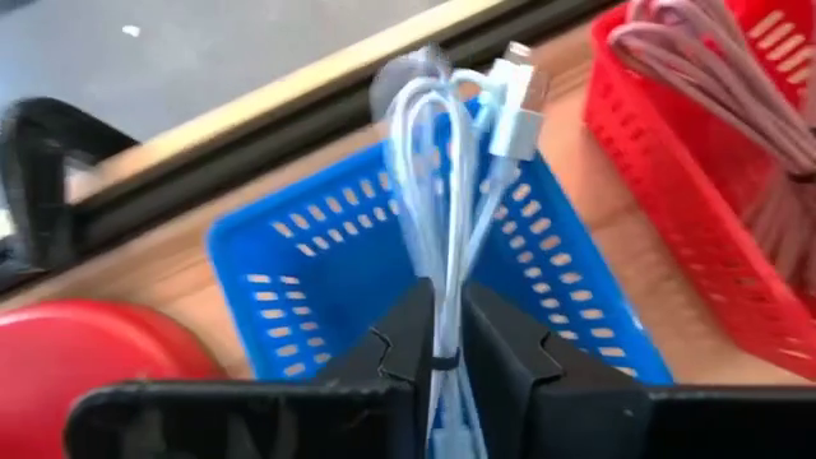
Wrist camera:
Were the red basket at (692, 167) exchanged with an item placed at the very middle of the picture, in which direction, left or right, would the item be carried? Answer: right
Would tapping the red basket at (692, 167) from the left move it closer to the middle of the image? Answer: no
